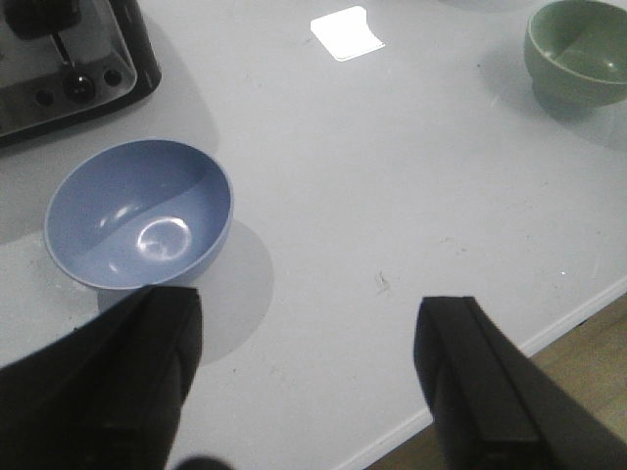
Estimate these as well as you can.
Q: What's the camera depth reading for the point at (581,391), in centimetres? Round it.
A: 111
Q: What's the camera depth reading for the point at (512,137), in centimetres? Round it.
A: 48
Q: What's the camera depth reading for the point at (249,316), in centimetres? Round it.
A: 37
